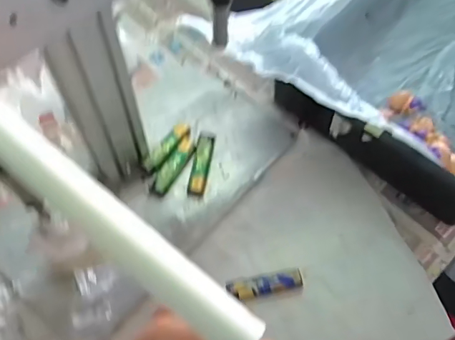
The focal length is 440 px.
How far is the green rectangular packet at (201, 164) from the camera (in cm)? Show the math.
Endpoints: (208, 132), (194, 196)
True span: about 8.0 cm
Span in the image = sqrt((208 - 194)^2 + (196 - 132)^2) = 66 px
Depth = focal length * true span / span in the image = 440 * 8.0 / 66 = 53.3 cm
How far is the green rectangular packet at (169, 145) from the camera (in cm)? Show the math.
Endpoints: (187, 123), (145, 172)
True span: about 7.9 cm
Span in the image = sqrt((187 - 145)^2 + (172 - 123)^2) = 65 px
Depth = focal length * true span / span in the image = 440 * 7.9 / 65 = 53.5 cm
